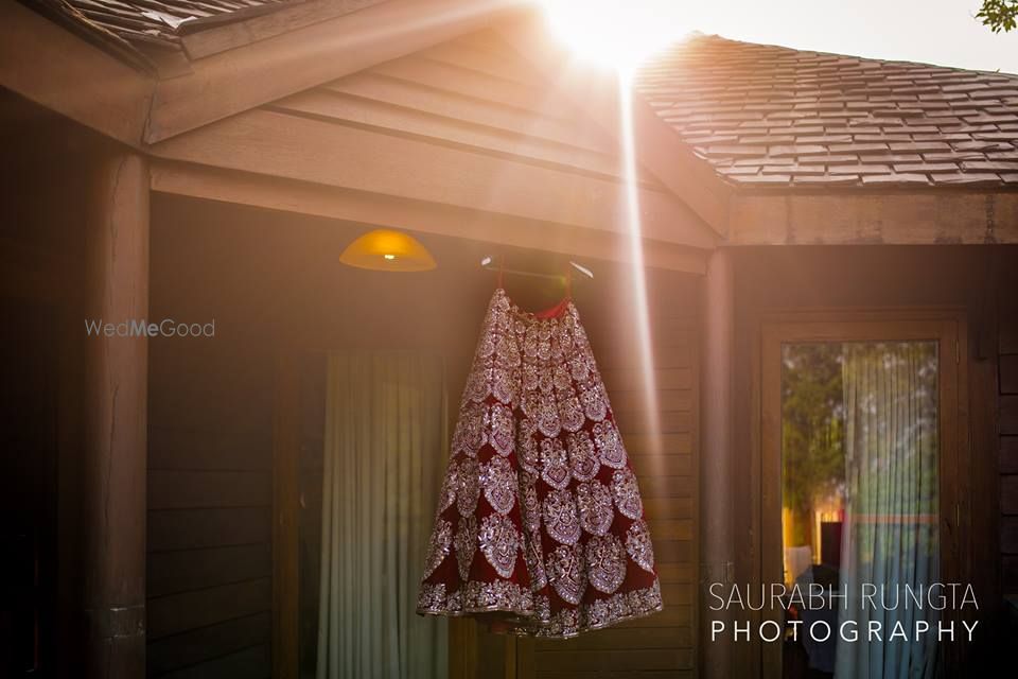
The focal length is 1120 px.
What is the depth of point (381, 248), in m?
4.482
